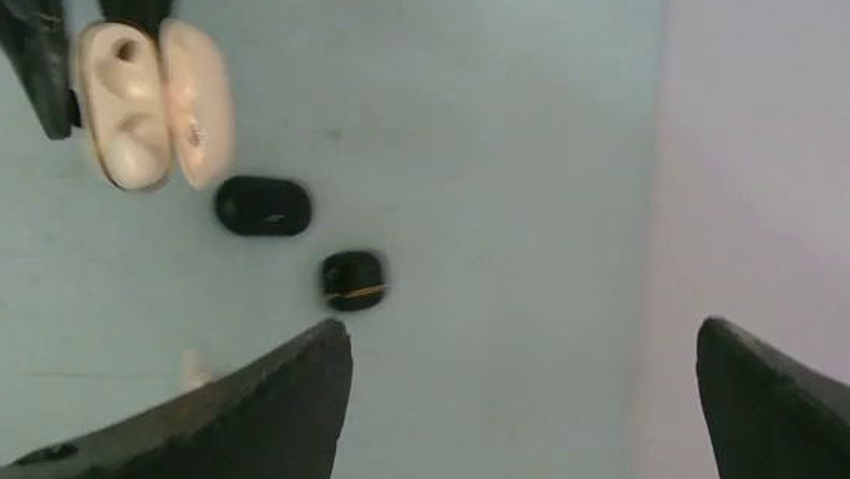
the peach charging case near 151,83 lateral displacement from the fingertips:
left by 120 mm
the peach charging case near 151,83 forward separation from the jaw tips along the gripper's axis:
95 mm
